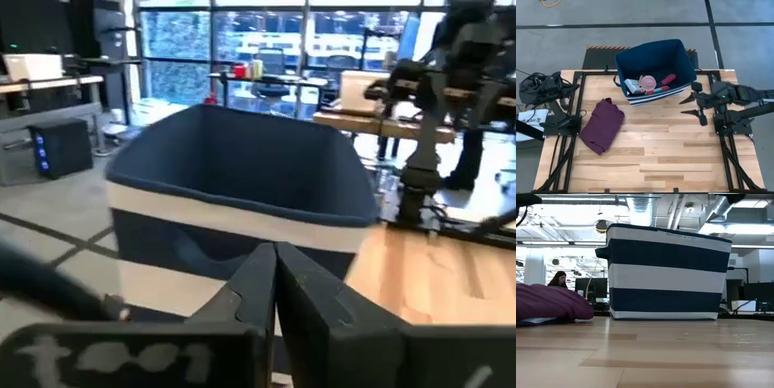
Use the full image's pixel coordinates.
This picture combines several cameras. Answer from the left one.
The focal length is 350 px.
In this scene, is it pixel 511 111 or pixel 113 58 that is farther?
pixel 113 58

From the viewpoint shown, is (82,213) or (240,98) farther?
(240,98)

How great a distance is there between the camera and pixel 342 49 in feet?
15.62

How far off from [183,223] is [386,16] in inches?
196.69

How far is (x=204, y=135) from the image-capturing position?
0.69 metres

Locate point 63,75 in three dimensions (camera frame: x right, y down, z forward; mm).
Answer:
(-2034, -1233, 3562)

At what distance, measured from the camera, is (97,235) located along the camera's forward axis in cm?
255.5

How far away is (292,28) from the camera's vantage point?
4954 millimetres

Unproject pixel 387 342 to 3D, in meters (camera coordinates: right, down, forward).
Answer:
(0.016, 0.018, 0.042)

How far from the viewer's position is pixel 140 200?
12.95 inches

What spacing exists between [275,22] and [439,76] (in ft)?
16.58

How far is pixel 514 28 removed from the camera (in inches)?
19.29

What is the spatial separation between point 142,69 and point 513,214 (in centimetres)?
599.3

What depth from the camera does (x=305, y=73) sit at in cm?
505.1

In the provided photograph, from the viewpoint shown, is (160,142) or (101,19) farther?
(101,19)

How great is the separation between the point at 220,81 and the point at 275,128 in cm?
502.7

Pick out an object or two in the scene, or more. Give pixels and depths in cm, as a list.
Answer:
- bin (244, 204): 30.8 cm

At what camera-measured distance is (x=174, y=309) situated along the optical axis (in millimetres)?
394
